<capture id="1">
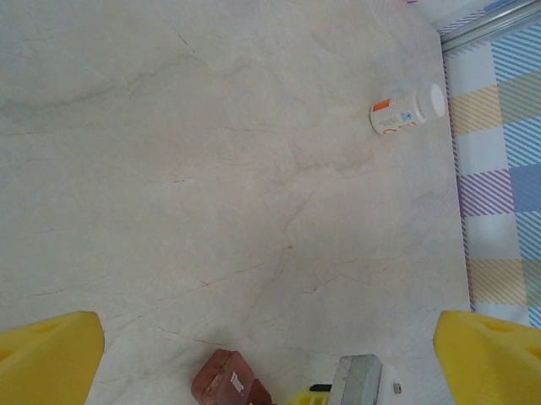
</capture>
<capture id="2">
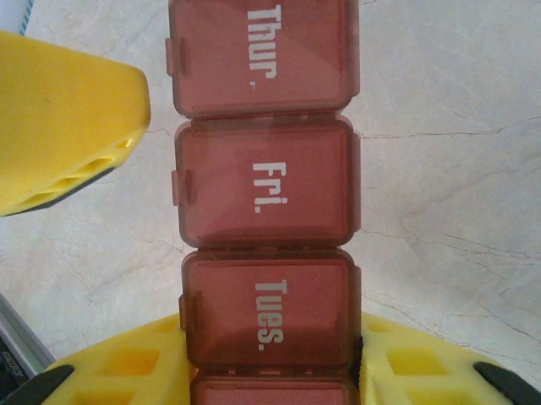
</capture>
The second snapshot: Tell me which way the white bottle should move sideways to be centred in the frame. right
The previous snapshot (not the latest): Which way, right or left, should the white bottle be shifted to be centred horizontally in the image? left
